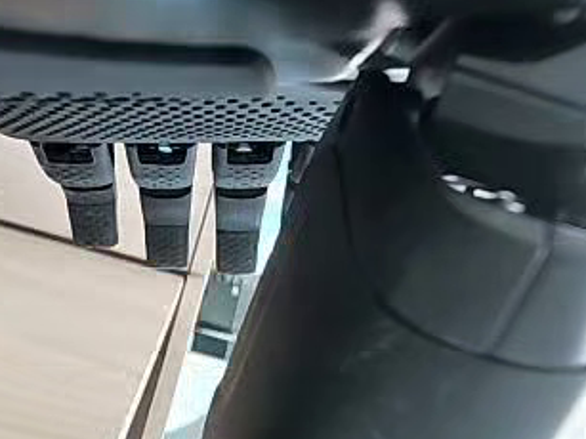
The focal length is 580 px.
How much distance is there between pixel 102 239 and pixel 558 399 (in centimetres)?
14.2

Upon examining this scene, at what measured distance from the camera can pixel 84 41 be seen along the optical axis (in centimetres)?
5.8

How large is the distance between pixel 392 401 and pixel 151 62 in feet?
0.138

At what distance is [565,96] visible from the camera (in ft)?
0.173

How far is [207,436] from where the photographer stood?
0.069m

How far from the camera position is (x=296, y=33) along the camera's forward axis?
0.059 metres

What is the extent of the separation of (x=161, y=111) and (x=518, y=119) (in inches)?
1.98

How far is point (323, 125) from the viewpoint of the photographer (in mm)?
91

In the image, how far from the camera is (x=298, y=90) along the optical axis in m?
0.074

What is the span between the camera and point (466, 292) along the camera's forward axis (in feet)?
0.163

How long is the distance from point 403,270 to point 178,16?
3.2 centimetres

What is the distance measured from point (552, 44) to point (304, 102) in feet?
0.112

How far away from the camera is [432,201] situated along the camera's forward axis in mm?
48

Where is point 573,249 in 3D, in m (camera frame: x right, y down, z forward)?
(0.022, 0.002, 0.049)

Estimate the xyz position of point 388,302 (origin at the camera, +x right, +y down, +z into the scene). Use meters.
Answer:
(0.008, 0.007, 0.049)

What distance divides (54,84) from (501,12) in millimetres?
49

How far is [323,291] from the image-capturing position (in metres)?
0.051

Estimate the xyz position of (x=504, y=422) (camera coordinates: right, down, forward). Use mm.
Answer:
(19, 18, 55)
